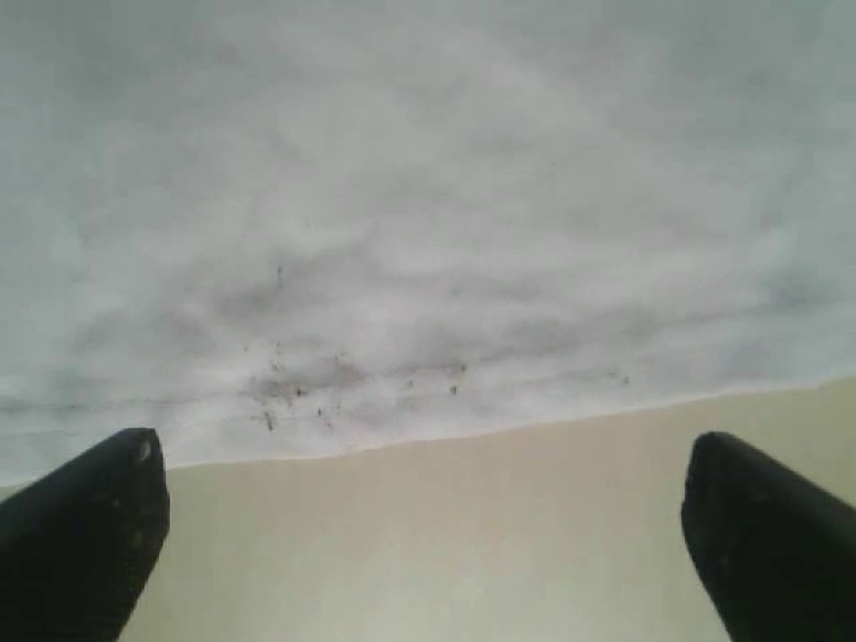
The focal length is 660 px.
Input: Euclidean distance, fingertips → the hem at (x=442, y=435) in millimetres? Return JSON.
Output: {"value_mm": 54}
